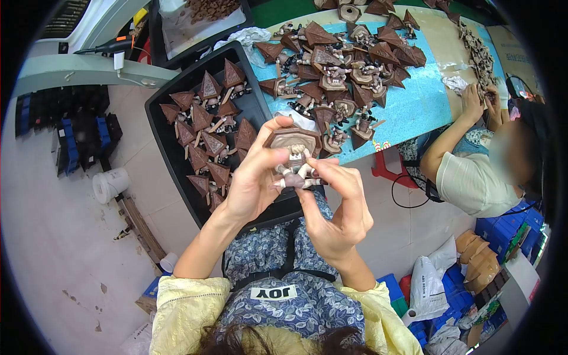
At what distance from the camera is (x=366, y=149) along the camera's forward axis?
1.493ft

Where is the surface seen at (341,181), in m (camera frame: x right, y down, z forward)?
(0.058, -0.001, 0.157)

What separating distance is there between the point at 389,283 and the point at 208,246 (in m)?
1.85

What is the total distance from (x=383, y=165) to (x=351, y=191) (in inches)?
39.35

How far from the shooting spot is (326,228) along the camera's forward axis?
0.19 m

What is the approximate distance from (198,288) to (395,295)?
1.73m

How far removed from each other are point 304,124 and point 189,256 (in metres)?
0.35

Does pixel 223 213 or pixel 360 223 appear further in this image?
pixel 223 213

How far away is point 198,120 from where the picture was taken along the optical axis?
1.353 ft

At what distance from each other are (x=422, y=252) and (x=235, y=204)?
1880 mm

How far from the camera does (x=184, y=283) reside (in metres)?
0.24

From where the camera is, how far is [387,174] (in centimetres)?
95.7

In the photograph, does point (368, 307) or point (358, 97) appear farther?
point (358, 97)

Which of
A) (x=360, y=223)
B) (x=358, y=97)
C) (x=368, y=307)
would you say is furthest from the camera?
(x=358, y=97)

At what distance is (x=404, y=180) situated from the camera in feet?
2.48

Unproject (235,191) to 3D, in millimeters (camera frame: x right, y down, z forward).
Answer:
(-41, 9, 180)

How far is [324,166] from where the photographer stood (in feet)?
0.54

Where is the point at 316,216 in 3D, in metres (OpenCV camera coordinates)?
(0.042, 0.037, 0.191)

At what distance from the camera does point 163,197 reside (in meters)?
1.30

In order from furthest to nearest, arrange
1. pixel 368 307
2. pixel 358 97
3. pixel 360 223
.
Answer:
pixel 358 97, pixel 368 307, pixel 360 223

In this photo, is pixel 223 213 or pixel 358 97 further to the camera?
pixel 358 97

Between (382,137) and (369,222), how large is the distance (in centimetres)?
37.2

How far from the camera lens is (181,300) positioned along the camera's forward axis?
0.21 metres
